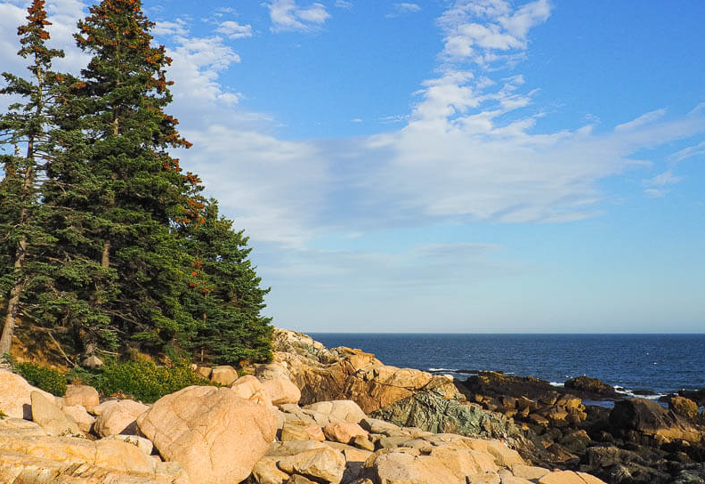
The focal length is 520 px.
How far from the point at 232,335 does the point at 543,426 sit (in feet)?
64.3

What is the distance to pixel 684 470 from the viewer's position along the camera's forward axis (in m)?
18.0

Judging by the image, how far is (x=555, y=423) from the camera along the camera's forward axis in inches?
1236

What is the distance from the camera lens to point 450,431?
2543cm

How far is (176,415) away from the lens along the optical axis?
46.2 feet

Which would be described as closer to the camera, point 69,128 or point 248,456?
point 248,456

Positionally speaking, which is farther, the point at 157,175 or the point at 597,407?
the point at 597,407

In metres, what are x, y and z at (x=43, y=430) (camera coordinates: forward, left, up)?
(12.26, 6.91, -4.24)

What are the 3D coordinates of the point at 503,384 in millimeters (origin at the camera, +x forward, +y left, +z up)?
(47852, -14203, -13442)

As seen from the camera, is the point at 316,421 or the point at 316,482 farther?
the point at 316,421

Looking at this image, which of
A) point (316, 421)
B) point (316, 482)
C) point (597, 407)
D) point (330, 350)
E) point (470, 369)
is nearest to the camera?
point (316, 482)

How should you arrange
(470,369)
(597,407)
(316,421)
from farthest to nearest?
(470,369), (597,407), (316,421)

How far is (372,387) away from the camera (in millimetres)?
29118

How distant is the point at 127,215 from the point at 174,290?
4.42 metres

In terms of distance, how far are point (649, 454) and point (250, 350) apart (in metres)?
22.3

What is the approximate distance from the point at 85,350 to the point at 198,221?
1006 centimetres

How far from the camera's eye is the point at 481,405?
36.7 m

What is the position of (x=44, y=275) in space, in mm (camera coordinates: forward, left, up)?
(22977, 12859, -1422)

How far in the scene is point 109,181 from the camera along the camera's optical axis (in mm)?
25703

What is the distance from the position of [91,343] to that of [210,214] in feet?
42.2

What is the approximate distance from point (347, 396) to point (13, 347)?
52.8ft

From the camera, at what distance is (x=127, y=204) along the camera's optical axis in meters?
27.8

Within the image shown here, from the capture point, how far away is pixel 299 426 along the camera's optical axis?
58.3 ft
